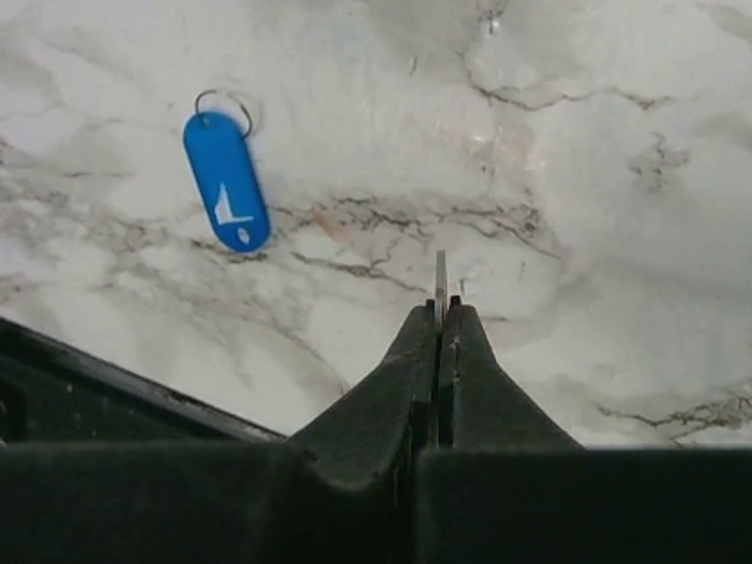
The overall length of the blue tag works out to 1.9 inches.
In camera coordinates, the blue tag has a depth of 9.1 inches.
